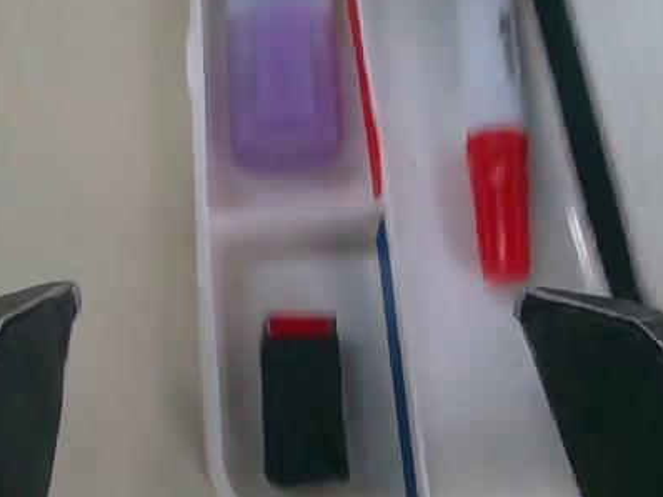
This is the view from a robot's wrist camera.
Now determine: the thin black pen at column 567, row 65 or the surface at column 447, row 486, which is farther from the camera? Answer in a sentence.

Comparing the thin black pen at column 567, row 65 with the surface at column 447, row 486, the object at greater depth is the thin black pen at column 567, row 65.

Depth estimate for the thin red stick at column 357, row 35, please. No need to be exact. Answer in a sentence.

As far as I can tell, the thin red stick at column 357, row 35 is 16 centimeters from the camera.

Is it the case that the surface at column 329, row 331 is closer to the camera than the surface at column 557, row 72? Write 1 for yes and 0 for no.

1

How much is the distance from the thin black pen at column 567, row 65 to the thin red stick at column 357, row 35? No need to be exact. Answer in a sentence.

The distance separating the thin black pen at column 567, row 65 and the thin red stick at column 357, row 35 is roughly 5 centimeters.

So how far away from us is the surface at column 92, row 45 in this picture? No need to be exact. Answer in a sentence.

Looking through the camera, the surface at column 92, row 45 is about 16 centimeters away.

How far away does the surface at column 307, row 411 sit from the point where this was shot? No need to be exact. Answer in a sentence.

The surface at column 307, row 411 lies at roughly 13 centimeters from the camera.

Could you estimate how far the surface at column 32, row 202 is from the camera? No need to be exact. Answer in a sentence.

In camera coordinates, the surface at column 32, row 202 has a depth of 14 centimeters.

